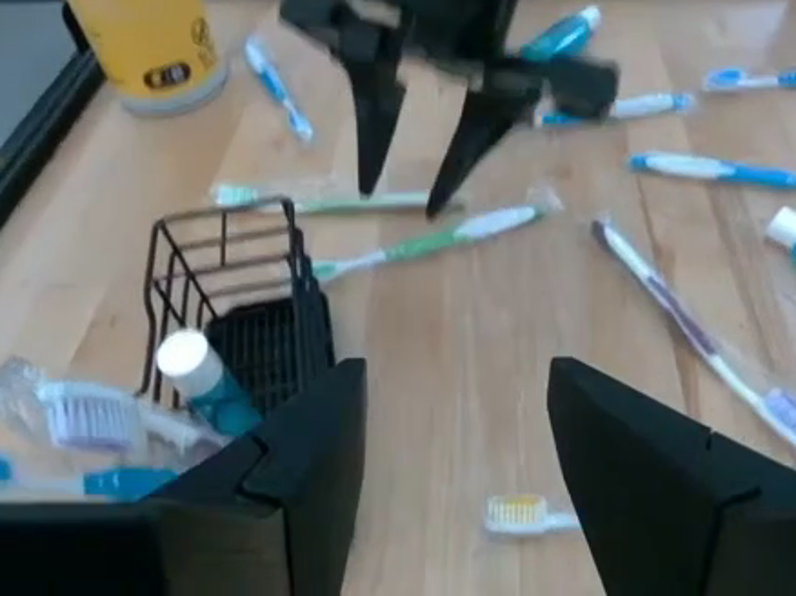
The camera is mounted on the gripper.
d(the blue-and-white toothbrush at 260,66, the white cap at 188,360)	39 cm
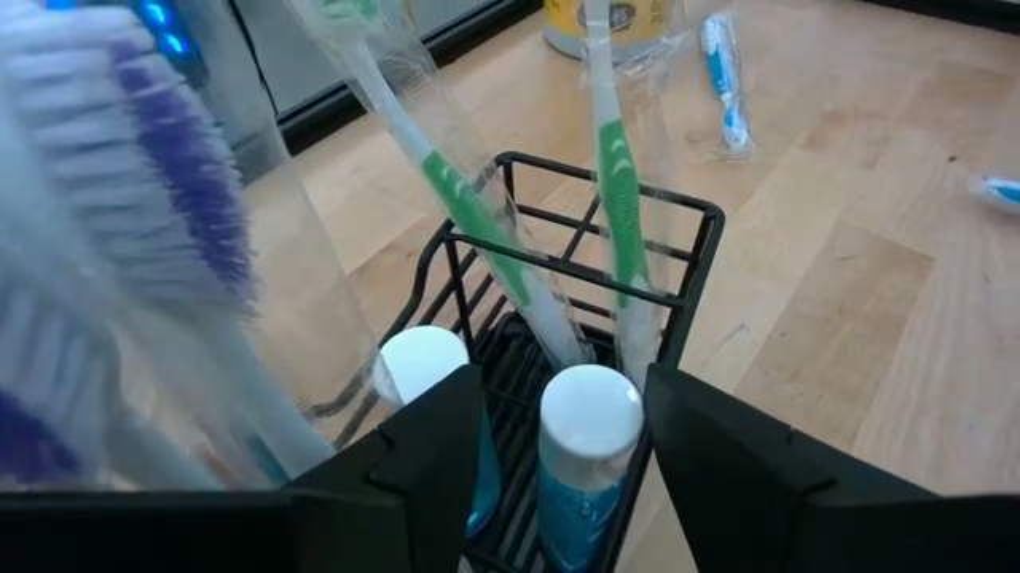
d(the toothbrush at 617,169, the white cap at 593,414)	7 cm
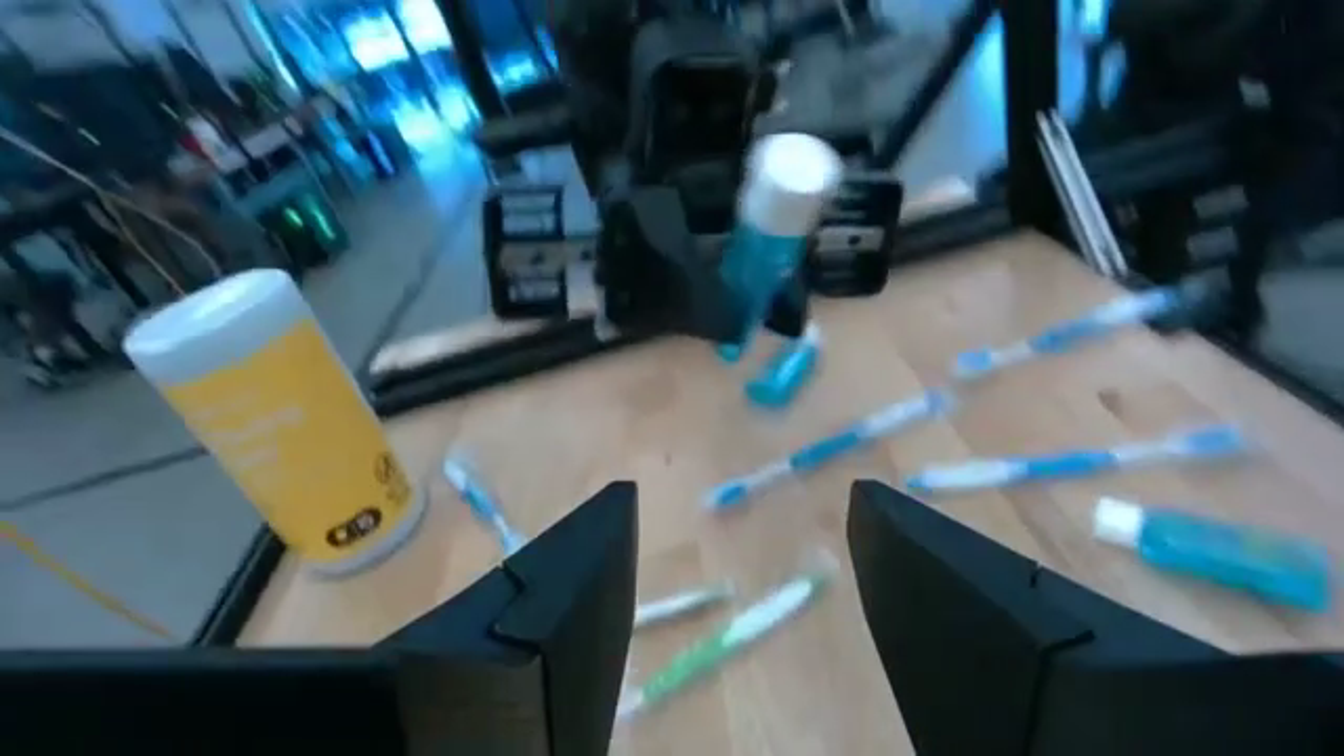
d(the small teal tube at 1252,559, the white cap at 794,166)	30 cm
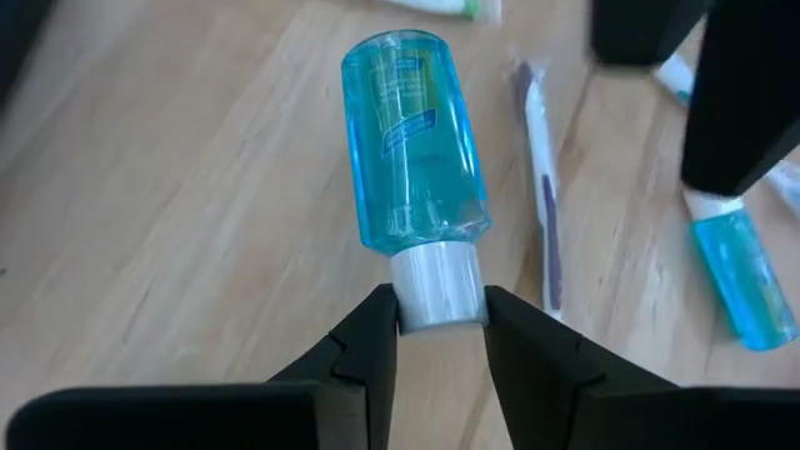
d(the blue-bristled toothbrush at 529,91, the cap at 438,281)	14 cm
